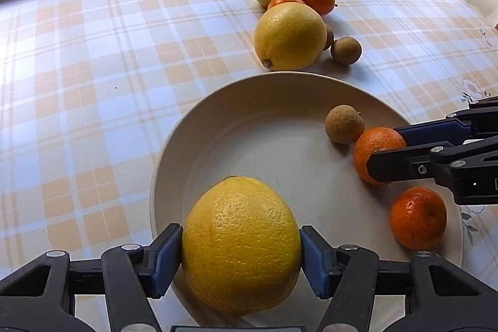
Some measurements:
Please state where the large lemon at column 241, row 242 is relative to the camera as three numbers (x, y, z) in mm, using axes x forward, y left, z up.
(118, -1, -32)
